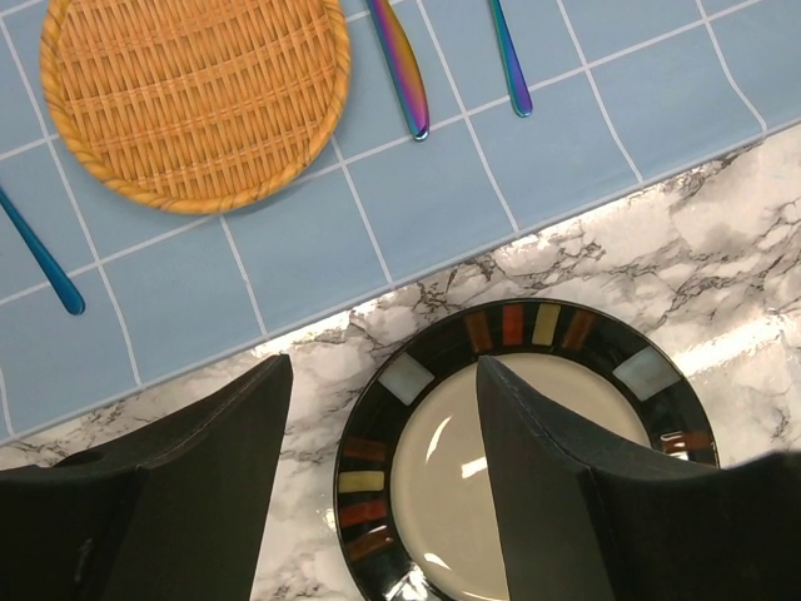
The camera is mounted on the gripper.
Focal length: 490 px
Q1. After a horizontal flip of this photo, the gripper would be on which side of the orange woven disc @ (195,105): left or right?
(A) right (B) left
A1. (B)

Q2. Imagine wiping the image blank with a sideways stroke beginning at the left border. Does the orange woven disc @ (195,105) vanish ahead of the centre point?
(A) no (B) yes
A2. (B)

